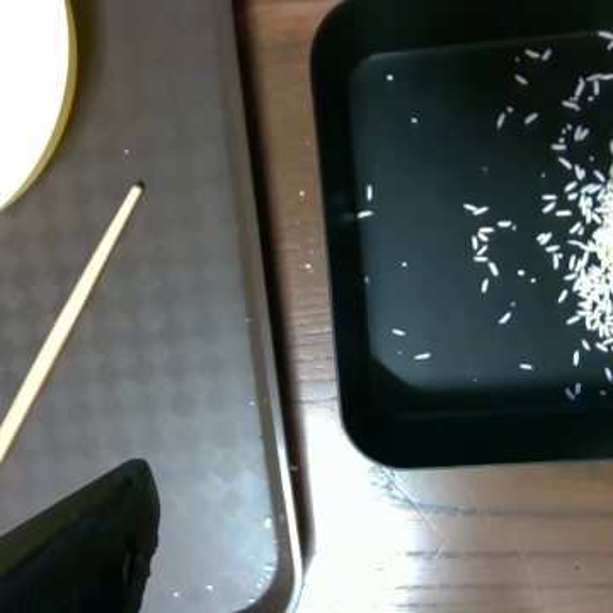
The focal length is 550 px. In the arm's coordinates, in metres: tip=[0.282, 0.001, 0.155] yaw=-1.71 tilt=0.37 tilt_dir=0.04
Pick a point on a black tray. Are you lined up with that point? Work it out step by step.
Black tray: pixel (446, 409)
Spot straight below the gripper: (401, 354)
Error right in the image ≈ 0.022 m
Error up in the image ≈ -0.026 m
Image right, in the arm's axes = (cos(yaw), sin(yaw)) = (cos(-1.71), sin(-1.71)) = (-0.139, -0.990)
Image up, in the arm's axes = (-sin(yaw), cos(yaw)) = (0.990, -0.139)
Move = error right · image right + error up · image up = 0.022 · (-0.139, -0.990) + (-0.026) · (0.990, -0.139) = (-0.029, -0.018) m
Goal = tip + move = (0.282, 0.001) + (-0.029, -0.018) = (0.253, -0.017) m
Length of the move = √((-0.029)² + (-0.018)²) = 0.034 m
Lined up (within 0.02 m)? 0.034 ≥ 0.02, so no
